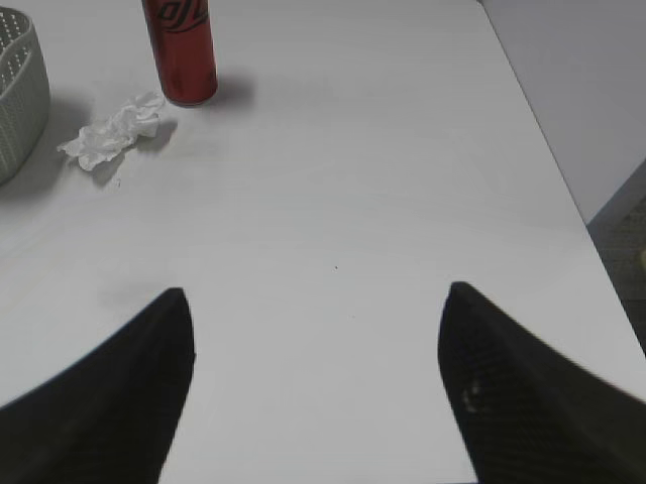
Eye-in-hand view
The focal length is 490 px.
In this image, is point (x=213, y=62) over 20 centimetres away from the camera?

yep

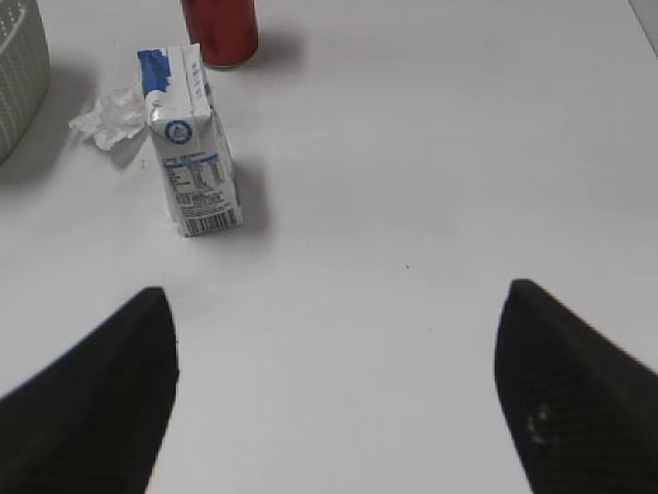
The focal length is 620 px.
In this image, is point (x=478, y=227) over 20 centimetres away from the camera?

yep

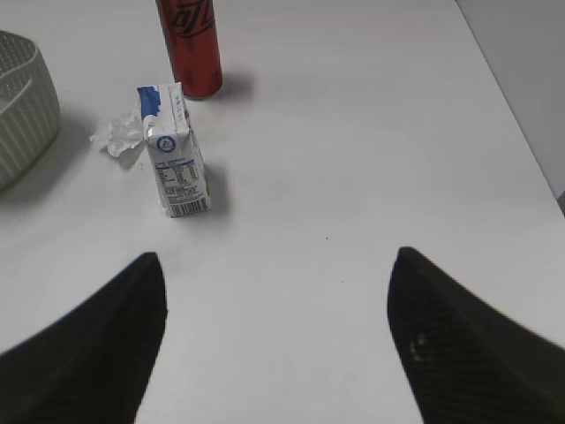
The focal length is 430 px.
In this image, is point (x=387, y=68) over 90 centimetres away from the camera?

nope

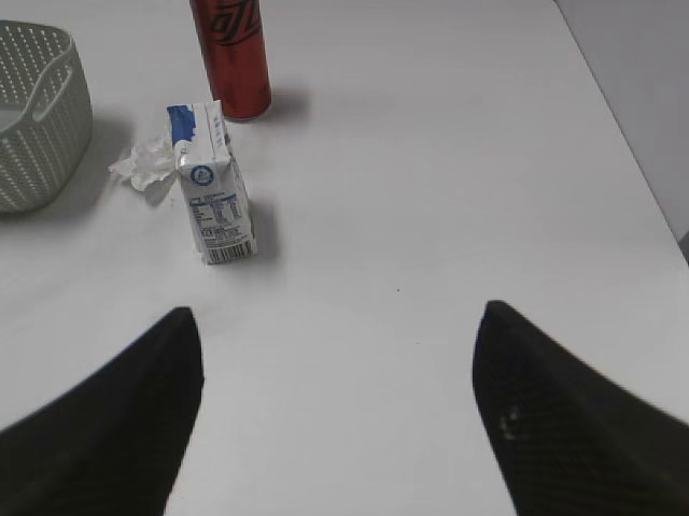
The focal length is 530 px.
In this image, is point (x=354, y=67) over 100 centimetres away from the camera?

nope

